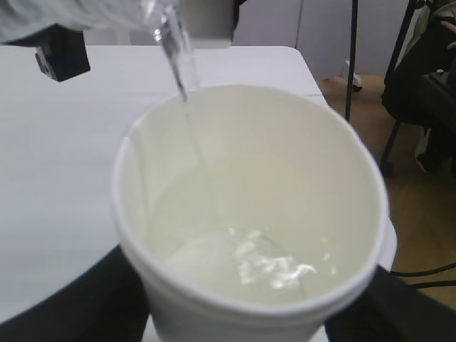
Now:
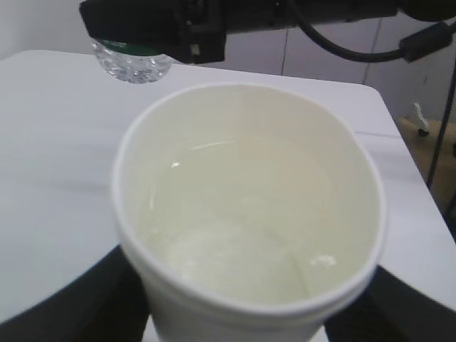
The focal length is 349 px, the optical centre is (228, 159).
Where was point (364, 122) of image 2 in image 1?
[287, 82]
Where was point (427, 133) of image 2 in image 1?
[360, 88]
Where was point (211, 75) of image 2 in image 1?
[131, 53]
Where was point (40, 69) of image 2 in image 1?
out of view
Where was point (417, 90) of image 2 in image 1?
[346, 47]
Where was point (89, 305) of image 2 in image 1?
on the gripper
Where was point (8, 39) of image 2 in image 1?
out of view
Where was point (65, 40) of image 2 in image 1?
out of view
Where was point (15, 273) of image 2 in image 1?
out of view
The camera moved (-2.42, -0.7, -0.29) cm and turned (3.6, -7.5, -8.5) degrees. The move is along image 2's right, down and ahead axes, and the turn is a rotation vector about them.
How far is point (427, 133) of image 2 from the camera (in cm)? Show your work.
Same point in image 1: (360, 88)
Lens distortion: small
With the camera's turn undone = (360, 88) rotated by (-3.6, 7.5, 8.5) degrees = (422, 132)
Shift in x = 422 − 427 = -5 px, too small to triangulate
Depth by eye ≈ 164.6 cm
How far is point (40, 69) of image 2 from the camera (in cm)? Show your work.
Same point in image 1: out of view, so can't triangulate
Depth by eye ≈ 53.1 cm
